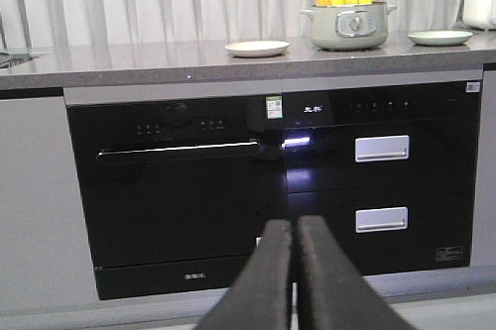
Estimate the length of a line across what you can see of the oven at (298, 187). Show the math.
True size ≈ 115.9 cm
Edges: (82, 201), (474, 176)
Size in the image = √((474 - 82)² + (201 - 176)²) = 393 px
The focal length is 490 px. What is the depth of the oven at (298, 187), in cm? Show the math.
Depth = focal length × true size / size in the image = 490 × 115.9 / 393 = 144.5 cm
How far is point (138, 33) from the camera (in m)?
1.911
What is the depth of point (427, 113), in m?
1.448
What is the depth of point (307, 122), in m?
1.417
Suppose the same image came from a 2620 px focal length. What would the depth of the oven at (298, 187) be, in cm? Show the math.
Depth = focal length × true size / size in the image = 2620 × 115.9 / 393 = 772.7 cm
